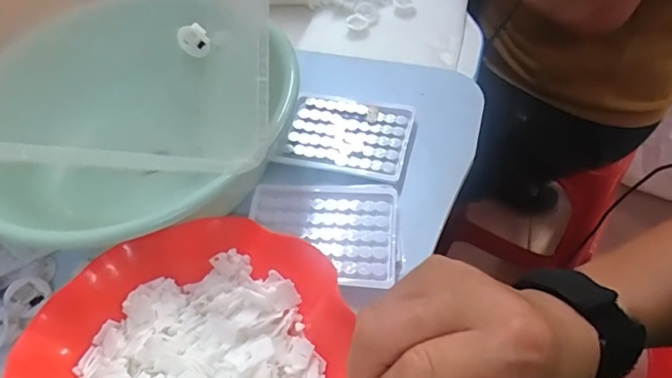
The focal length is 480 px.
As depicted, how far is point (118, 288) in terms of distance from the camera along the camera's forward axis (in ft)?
1.166

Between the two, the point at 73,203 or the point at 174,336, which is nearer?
the point at 174,336

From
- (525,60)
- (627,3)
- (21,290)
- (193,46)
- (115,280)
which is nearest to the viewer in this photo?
(115,280)

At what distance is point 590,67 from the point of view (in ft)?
2.078

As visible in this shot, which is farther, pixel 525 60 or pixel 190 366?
pixel 525 60

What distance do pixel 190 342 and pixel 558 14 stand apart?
56.1 cm

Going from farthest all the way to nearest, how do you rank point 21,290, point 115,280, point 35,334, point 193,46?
point 193,46
point 21,290
point 115,280
point 35,334

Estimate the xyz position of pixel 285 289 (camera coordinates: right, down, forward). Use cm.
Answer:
(-3.7, 7.4, 34.9)

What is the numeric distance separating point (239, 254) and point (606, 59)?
0.545 metres

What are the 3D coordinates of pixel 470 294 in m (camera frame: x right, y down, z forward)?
(0.053, 0.041, 0.186)

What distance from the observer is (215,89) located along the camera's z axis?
476mm

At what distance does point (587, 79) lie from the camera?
2.123ft

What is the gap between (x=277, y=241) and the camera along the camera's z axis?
351 millimetres

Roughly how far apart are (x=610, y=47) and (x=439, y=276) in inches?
21.47

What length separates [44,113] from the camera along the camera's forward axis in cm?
44.0

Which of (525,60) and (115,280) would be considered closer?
(115,280)

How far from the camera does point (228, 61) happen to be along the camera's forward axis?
473 millimetres

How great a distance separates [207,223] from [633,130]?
2.141ft

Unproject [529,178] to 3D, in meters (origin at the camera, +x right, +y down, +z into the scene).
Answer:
(0.333, -0.018, 0.821)

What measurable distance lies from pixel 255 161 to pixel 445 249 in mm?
853

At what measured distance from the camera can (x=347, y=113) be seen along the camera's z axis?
488mm

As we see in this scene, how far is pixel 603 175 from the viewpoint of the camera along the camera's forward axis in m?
0.817

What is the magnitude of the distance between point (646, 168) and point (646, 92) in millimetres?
541
